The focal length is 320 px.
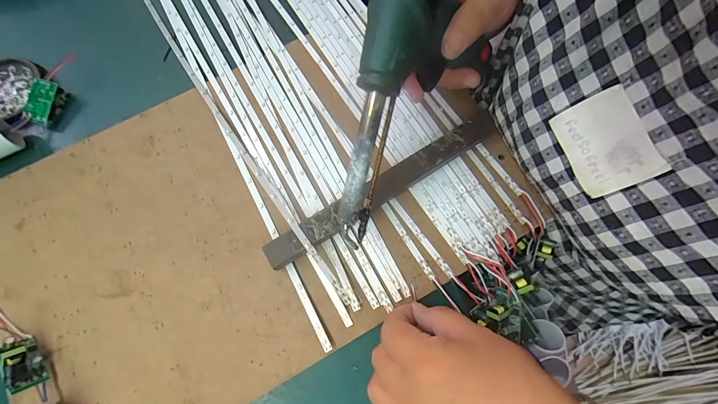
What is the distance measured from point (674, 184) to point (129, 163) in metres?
0.385

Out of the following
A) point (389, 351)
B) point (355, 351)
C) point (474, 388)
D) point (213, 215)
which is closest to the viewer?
point (474, 388)

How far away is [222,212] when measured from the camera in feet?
0.879

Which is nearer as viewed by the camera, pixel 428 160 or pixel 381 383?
pixel 381 383

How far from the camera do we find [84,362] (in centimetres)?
23.8

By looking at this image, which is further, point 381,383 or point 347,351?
point 347,351

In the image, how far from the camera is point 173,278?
10.00 inches

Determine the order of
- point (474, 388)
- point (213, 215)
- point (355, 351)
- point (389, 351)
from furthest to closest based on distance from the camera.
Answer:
point (213, 215), point (355, 351), point (389, 351), point (474, 388)

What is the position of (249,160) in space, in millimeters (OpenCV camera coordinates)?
(-93, -35, 268)

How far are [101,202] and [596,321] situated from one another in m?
0.483

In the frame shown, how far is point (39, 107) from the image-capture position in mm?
278

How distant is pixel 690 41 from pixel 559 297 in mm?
262

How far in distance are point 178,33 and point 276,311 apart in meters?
0.279

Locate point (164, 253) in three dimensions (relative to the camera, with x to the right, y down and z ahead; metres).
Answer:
(-0.159, 0.042, 0.259)

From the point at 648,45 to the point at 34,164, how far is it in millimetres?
450

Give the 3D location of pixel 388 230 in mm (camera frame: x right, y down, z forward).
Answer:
(25, 23, 264)

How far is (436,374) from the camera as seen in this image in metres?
0.171

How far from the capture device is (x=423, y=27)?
176mm

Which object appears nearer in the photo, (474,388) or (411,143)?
(474,388)

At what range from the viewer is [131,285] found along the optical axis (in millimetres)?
252

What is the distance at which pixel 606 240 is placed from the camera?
0.196 meters

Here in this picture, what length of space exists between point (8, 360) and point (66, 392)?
0.140ft

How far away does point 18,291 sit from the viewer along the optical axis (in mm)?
248
